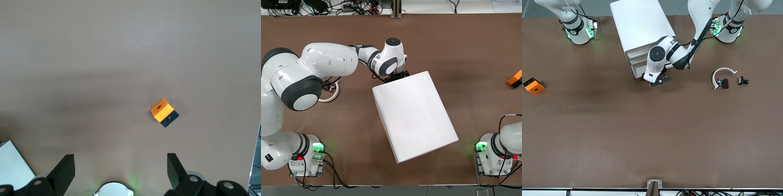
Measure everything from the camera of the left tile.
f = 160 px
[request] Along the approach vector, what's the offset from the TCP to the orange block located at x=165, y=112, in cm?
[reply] About 40.2 cm, forward only.
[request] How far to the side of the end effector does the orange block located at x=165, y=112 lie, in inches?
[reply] My estimate is 5.3 in right.
